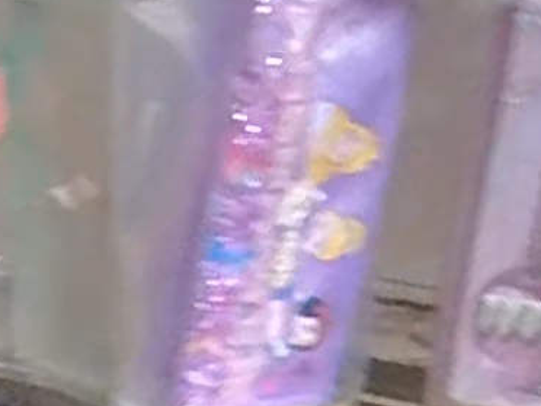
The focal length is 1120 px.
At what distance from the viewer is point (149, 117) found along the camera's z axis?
0.472m

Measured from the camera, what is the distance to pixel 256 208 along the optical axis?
0.478 metres

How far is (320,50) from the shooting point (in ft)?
1.537

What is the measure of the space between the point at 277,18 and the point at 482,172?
111mm

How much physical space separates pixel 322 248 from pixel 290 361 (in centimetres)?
5.5

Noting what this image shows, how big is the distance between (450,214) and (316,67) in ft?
0.314

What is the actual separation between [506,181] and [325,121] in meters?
0.082

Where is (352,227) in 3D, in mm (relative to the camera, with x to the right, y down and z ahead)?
(38, 11, 518)

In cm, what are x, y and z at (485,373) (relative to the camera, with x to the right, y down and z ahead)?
(9.9, 7.9, 52.1)

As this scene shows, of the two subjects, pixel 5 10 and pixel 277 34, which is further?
pixel 5 10

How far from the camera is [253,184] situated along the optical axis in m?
0.473

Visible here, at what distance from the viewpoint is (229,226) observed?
48.0 cm

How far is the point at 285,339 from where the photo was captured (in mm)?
514

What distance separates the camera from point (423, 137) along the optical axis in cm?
54.5

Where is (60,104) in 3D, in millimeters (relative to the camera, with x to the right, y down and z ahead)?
(-96, -45, 511)

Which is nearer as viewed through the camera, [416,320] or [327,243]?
[327,243]

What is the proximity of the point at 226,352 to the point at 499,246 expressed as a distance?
13.1 centimetres

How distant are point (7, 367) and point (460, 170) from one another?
0.271 m

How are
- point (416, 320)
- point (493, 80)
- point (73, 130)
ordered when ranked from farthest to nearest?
1. point (416, 320)
2. point (73, 130)
3. point (493, 80)

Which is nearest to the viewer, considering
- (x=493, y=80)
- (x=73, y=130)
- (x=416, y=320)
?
(x=493, y=80)

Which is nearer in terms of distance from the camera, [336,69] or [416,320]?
[336,69]

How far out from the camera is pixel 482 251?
0.508 m

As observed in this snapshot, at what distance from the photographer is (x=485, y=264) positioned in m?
0.513
